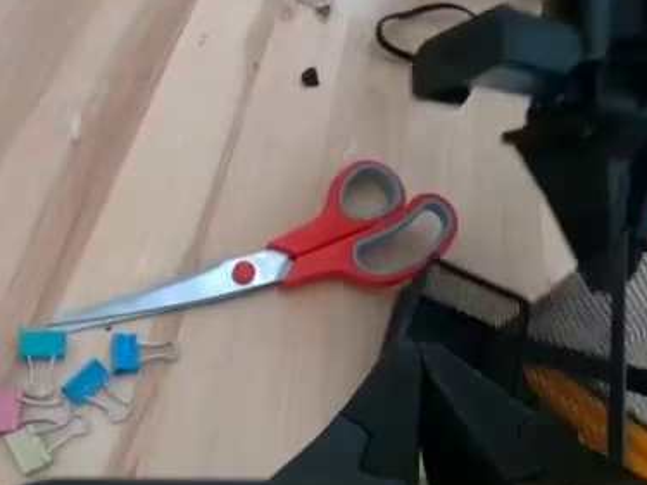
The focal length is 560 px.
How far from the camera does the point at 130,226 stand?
25.1 centimetres

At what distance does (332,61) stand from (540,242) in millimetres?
168

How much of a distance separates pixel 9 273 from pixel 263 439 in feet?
0.391

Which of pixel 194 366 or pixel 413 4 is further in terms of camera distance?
pixel 413 4

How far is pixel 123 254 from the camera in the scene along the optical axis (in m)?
0.243

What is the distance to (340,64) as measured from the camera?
34.8 cm

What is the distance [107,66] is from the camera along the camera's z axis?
0.294m

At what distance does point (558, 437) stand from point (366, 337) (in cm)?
19.3

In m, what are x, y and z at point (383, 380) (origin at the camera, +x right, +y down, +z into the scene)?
(0.009, 0.021, 0.085)

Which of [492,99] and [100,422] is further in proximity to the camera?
[492,99]

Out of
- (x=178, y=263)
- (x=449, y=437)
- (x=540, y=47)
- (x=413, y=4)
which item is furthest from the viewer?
(x=413, y=4)

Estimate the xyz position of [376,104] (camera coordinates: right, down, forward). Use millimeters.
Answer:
(33, -83, 340)

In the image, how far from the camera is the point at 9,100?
26.6cm

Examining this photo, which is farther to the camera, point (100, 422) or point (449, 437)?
point (100, 422)

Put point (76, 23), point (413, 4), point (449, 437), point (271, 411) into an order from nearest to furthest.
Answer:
point (449, 437) < point (271, 411) < point (76, 23) < point (413, 4)

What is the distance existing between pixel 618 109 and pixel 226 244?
175 mm

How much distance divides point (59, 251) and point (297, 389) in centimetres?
11.4

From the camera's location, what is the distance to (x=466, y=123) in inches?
14.03

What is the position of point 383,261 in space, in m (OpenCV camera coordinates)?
(0.031, 0.010, 0.282)

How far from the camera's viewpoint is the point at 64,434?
0.201 meters

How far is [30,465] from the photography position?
193mm

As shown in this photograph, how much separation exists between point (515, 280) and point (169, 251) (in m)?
0.181

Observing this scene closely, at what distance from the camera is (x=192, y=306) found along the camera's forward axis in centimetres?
24.0
